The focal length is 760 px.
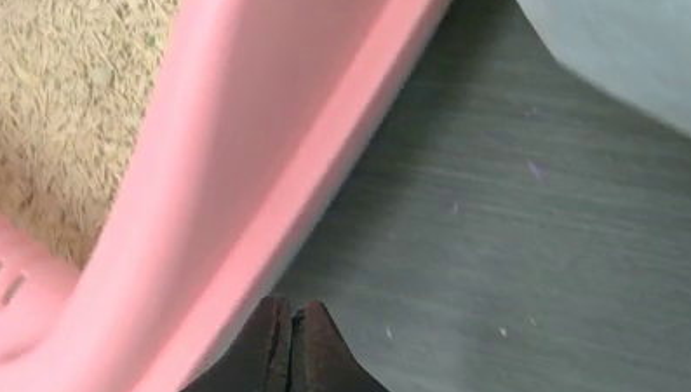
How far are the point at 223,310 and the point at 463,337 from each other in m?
0.104

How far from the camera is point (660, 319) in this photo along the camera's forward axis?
27.5cm

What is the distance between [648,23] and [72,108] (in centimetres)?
28.7

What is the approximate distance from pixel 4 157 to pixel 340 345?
1.014ft

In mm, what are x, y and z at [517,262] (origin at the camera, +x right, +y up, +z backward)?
(66, -26, -293)

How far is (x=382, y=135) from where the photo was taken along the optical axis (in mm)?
319

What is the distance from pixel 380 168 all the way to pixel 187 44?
0.137 meters

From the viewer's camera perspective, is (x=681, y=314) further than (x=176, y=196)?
Yes

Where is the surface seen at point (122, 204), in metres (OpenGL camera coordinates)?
(-0.065, -0.003, -0.215)

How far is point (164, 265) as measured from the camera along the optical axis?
0.720 feet

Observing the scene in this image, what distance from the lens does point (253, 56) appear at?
0.665 ft

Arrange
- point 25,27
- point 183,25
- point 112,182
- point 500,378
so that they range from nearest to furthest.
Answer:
point 183,25
point 500,378
point 112,182
point 25,27

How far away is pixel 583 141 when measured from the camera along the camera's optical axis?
294 millimetres

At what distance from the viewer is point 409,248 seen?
307 mm

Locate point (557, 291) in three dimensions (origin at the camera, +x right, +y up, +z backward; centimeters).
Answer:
(7.9, -3.6, -28.7)

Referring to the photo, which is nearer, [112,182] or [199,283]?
[199,283]

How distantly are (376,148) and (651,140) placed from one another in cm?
10.6

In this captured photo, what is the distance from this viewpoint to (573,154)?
0.294 m

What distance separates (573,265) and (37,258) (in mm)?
200

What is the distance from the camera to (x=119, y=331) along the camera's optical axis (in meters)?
0.225

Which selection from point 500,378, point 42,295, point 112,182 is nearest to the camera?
point 42,295

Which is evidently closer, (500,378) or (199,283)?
(199,283)

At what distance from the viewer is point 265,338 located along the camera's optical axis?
0.383 ft
